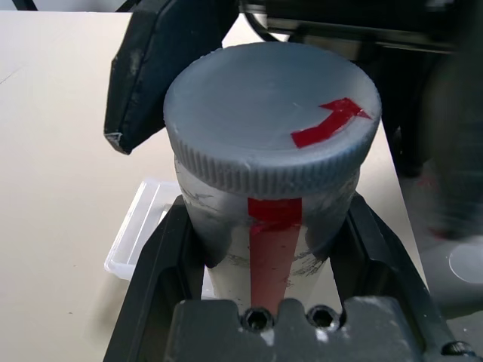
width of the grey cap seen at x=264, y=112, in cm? 5 centimetres
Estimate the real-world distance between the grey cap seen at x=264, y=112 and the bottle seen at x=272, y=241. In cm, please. 3 centimetres
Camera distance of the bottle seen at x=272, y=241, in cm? 8 centimetres
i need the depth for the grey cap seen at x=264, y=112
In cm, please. 7 centimetres
